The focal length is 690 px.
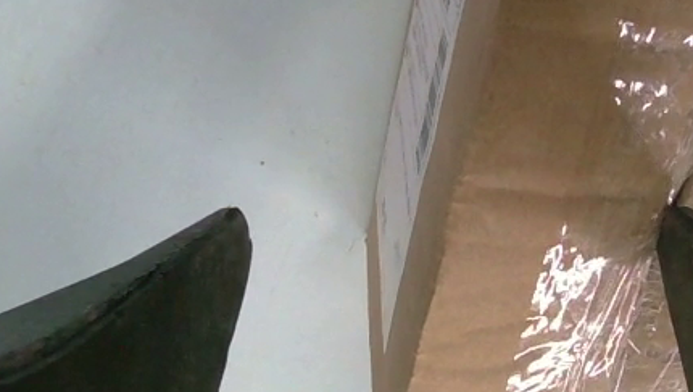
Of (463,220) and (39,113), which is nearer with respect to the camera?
(463,220)

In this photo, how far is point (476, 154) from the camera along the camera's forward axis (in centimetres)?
12.7

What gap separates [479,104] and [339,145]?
0.131 m

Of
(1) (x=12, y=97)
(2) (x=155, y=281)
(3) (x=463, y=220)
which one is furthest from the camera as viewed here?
(1) (x=12, y=97)

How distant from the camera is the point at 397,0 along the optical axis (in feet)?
0.733

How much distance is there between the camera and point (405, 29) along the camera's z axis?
22.8cm

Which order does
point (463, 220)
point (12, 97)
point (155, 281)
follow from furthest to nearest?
point (12, 97) → point (463, 220) → point (155, 281)

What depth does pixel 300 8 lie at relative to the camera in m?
0.226

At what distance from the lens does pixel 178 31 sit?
0.754ft

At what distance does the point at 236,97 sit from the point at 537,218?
0.446 ft

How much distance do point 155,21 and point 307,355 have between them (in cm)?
14.9

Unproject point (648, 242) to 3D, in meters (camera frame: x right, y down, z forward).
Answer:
(0.063, 0.010, 0.138)

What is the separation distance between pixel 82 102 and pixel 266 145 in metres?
0.060

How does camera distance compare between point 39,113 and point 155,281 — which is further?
point 39,113

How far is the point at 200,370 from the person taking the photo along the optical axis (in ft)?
0.431

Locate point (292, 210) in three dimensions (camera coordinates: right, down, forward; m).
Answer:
(-0.019, 0.005, 0.265)

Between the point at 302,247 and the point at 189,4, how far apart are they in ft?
0.325

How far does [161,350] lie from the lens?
11.5 centimetres

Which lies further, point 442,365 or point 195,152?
point 195,152

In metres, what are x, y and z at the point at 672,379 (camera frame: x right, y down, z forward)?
(0.076, 0.043, 0.155)

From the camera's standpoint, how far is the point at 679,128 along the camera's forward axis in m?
0.127

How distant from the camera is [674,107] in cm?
12.5
